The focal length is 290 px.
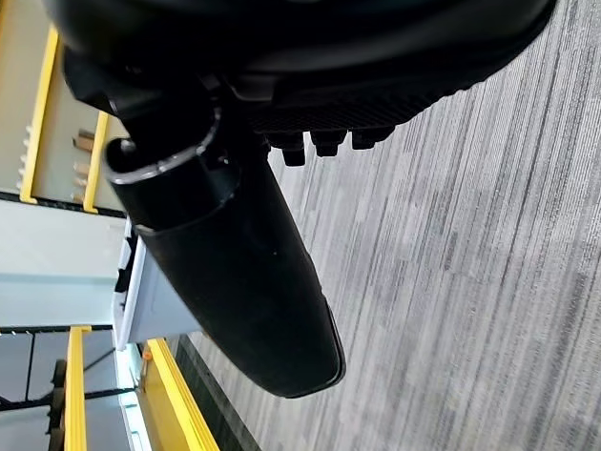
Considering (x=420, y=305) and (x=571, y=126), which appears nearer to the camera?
(x=571, y=126)

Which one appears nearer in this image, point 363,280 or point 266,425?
point 363,280

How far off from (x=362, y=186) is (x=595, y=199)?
49.8cm

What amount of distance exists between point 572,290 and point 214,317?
0.62 meters

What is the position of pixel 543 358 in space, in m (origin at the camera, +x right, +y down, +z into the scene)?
(0.410, 0.224, 0.480)

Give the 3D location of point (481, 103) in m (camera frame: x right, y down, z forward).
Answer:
(0.386, -0.262, 0.626)

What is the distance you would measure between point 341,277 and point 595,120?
627 mm

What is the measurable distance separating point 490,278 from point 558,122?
30.4 centimetres

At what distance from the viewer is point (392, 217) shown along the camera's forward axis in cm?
75.9

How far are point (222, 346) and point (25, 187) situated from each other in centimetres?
288.7

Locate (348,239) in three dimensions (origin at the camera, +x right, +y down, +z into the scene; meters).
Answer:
(0.143, 0.042, 0.867)

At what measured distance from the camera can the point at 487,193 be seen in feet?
1.94

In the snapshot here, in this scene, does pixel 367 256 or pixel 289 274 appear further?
pixel 367 256

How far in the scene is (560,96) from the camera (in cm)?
52.0

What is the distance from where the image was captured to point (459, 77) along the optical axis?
2.20 inches

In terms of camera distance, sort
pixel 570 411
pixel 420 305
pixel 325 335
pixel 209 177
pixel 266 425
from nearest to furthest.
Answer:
pixel 209 177, pixel 325 335, pixel 570 411, pixel 420 305, pixel 266 425

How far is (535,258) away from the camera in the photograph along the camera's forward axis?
511 mm

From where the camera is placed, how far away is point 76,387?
1128 millimetres

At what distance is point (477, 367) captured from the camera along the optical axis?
551mm

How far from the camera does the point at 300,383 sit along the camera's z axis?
0.08m

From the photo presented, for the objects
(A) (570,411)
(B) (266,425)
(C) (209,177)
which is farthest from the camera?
(B) (266,425)

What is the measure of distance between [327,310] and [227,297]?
0.03 metres

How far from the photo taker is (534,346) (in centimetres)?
49.1
